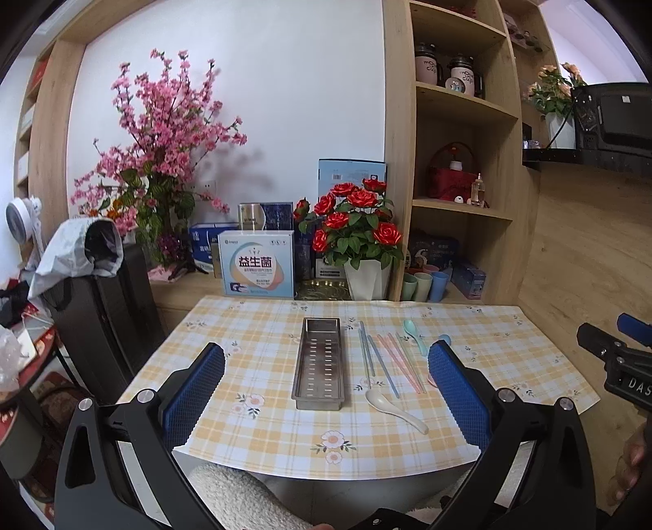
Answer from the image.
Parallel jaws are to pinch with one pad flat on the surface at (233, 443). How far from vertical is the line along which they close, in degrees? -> 0
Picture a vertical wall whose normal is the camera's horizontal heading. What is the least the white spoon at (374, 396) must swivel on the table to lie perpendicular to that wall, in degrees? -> 38
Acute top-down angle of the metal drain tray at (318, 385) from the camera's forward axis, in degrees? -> 0
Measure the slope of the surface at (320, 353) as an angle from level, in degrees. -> 0
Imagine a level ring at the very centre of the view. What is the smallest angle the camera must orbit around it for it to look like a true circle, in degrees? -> 70
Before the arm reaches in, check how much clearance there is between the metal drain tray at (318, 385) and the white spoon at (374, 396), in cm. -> 5.0
